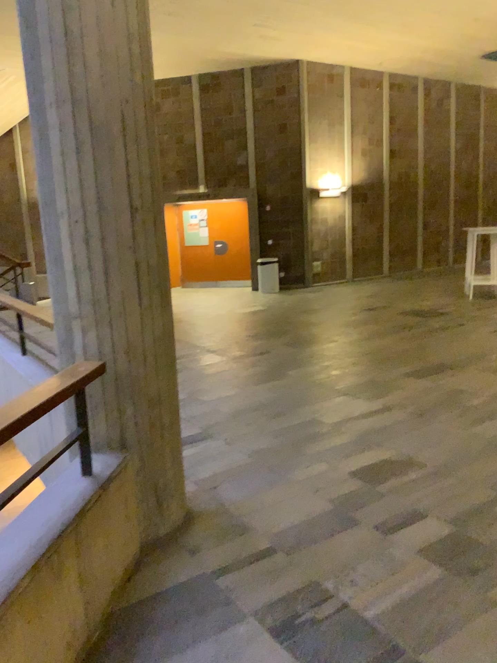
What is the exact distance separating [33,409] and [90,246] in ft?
2.53

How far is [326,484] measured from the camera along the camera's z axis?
307cm

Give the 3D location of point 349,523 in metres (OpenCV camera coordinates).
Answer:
(0.49, 0.96, 2.66)

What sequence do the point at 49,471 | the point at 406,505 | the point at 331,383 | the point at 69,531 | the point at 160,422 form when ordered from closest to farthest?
1. the point at 69,531
2. the point at 49,471
3. the point at 160,422
4. the point at 406,505
5. the point at 331,383

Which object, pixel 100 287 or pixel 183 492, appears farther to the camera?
pixel 183 492

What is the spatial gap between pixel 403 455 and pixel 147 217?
7.04 ft

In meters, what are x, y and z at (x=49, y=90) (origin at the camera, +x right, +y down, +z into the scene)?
(-0.79, -0.93, 2.20)

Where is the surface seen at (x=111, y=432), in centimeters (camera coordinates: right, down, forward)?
(-60, 48, 243)

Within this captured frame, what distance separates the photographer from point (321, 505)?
285 cm

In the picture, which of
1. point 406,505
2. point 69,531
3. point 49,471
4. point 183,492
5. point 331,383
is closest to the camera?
point 69,531

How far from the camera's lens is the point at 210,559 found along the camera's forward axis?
2422 millimetres

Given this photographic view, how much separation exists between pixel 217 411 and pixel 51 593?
2674mm

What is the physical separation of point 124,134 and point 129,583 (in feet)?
6.07

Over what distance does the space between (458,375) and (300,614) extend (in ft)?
11.1

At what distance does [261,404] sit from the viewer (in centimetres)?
449

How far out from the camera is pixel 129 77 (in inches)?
88.0

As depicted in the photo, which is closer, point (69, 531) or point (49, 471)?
point (69, 531)

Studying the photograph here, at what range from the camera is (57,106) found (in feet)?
7.22

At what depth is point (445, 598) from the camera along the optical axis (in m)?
2.09

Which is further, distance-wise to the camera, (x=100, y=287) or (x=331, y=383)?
(x=331, y=383)

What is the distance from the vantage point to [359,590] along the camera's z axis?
2.17 m

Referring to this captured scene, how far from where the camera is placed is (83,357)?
2354 mm

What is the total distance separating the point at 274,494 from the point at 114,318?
135 cm
